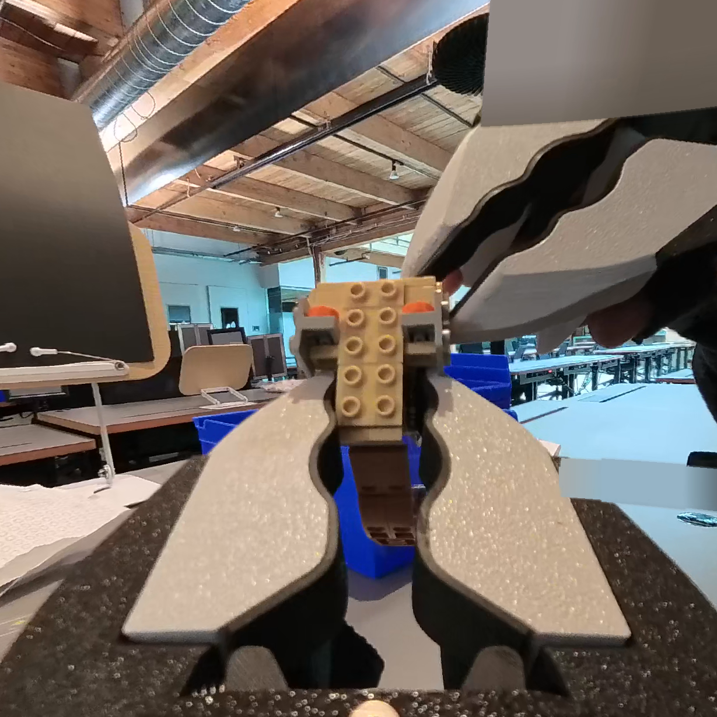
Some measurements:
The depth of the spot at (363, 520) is thirteen centimetres.
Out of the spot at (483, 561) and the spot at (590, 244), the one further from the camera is the spot at (590, 244).
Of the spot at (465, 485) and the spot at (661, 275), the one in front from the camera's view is the spot at (465, 485).
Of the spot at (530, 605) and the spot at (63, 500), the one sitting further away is the spot at (63, 500).
